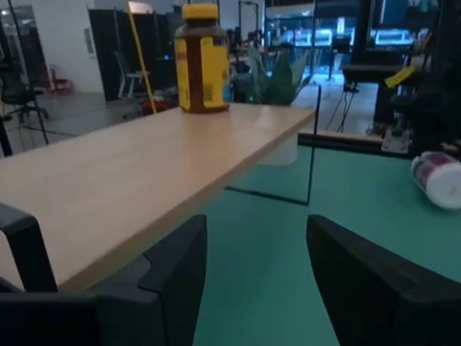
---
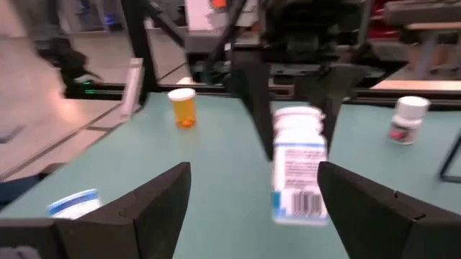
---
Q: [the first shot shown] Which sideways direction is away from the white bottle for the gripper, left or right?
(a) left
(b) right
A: a
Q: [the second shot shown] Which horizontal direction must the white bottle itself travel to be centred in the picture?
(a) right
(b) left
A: b
